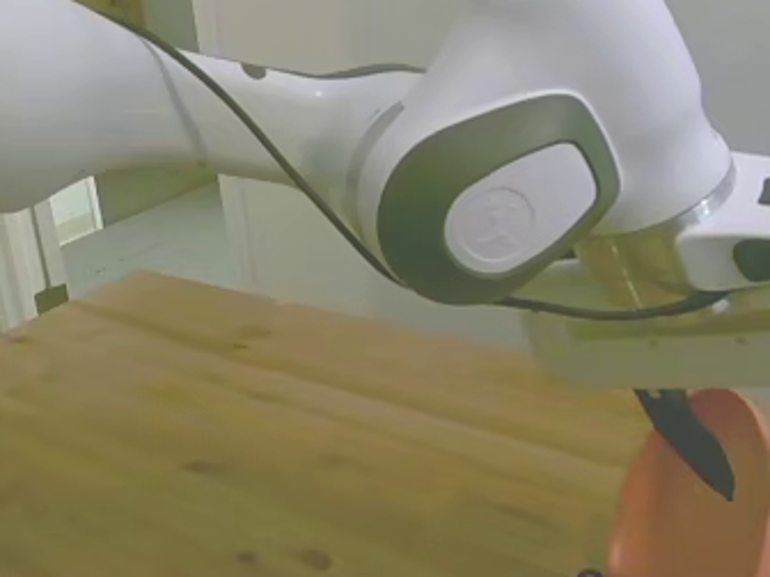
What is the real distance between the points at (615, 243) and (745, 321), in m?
0.085
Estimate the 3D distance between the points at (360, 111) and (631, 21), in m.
0.134
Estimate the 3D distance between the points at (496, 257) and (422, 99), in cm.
7.7
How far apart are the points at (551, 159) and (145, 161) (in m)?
0.203
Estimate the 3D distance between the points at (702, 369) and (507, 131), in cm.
20.1
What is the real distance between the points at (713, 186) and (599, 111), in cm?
7.2
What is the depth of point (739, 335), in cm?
45.0
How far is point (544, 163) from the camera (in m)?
0.379
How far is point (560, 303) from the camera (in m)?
0.502
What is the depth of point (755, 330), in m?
0.444
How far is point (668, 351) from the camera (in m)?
0.480
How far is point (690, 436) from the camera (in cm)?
51.5
